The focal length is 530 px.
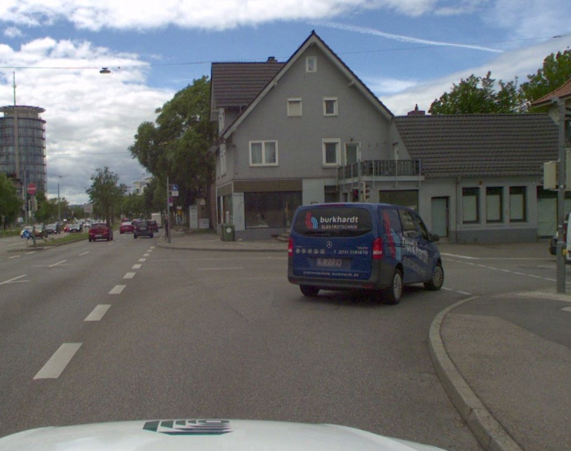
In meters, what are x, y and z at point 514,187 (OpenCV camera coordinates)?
(11.39, -1.98, 30.42)

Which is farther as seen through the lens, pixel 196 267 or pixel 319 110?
pixel 319 110

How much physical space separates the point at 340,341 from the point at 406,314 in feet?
8.42

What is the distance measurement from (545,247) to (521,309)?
835 inches

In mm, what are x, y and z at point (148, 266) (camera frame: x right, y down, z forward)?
(-4616, 1335, 17000)

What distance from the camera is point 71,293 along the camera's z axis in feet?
34.2

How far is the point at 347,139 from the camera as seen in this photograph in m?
32.7

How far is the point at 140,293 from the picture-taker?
10.7m

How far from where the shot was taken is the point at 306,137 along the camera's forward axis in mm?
32119

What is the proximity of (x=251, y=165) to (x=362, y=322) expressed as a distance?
2398cm

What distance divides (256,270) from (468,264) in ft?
26.7

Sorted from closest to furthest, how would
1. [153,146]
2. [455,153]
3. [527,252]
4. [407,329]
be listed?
[407,329] → [527,252] → [455,153] → [153,146]

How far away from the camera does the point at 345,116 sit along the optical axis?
32610mm

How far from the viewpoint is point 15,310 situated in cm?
843

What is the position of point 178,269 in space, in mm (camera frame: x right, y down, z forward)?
(-3403, 1337, 16133)

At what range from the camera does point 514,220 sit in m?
30.6

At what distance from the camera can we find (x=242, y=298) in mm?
10291

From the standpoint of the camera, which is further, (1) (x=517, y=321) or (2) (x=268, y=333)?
(1) (x=517, y=321)

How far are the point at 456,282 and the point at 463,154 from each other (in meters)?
17.2

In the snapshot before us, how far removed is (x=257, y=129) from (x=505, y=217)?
547 inches

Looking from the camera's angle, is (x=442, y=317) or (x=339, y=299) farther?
(x=339, y=299)

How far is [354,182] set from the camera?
3006 centimetres

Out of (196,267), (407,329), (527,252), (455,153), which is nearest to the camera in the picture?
(407,329)
